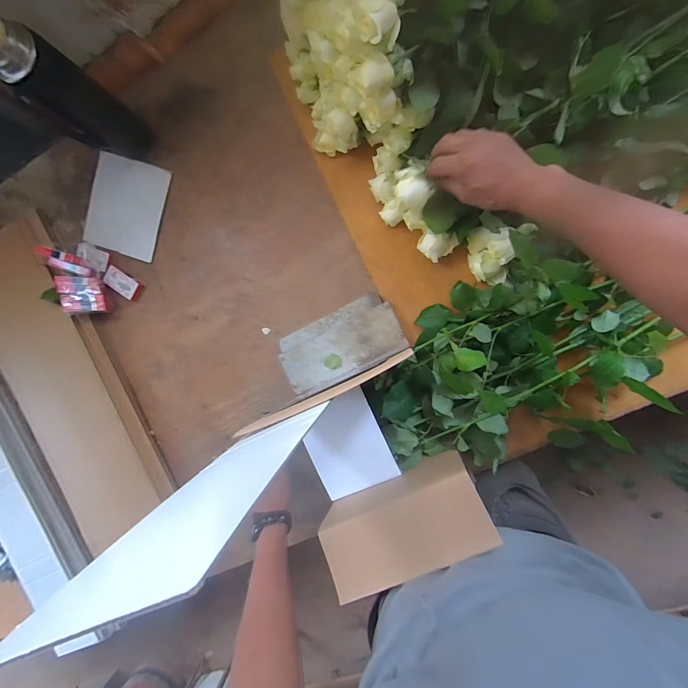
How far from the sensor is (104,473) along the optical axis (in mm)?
694

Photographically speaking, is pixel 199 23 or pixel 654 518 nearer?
pixel 199 23

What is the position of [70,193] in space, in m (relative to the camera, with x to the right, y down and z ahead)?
(-0.530, -0.292, 0.639)

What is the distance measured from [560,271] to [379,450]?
35.0cm

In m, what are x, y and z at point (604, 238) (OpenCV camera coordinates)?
(0.255, -0.103, 0.323)

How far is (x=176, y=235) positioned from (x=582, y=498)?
1.61 meters

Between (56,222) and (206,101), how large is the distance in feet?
1.23

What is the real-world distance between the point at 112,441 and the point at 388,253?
0.70 meters

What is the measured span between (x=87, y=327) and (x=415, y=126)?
674 millimetres

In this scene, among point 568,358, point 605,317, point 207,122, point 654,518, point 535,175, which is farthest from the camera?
point 654,518

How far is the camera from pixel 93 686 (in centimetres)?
153.0

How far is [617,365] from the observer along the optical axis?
43.8cm

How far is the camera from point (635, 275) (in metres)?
0.31

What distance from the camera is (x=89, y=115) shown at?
1.677 feet

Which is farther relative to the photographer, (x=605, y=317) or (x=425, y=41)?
(x=605, y=317)

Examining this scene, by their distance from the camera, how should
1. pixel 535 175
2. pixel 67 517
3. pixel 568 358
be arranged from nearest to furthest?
pixel 535 175 → pixel 568 358 → pixel 67 517

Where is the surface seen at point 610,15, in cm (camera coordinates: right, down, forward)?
(35.6, -43.8, 44.0)

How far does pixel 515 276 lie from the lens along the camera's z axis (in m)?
0.52

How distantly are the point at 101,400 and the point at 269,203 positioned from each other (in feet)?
1.83

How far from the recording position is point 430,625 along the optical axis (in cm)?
31.2

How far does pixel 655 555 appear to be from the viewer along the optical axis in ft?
4.11

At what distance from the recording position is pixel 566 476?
1.30 metres
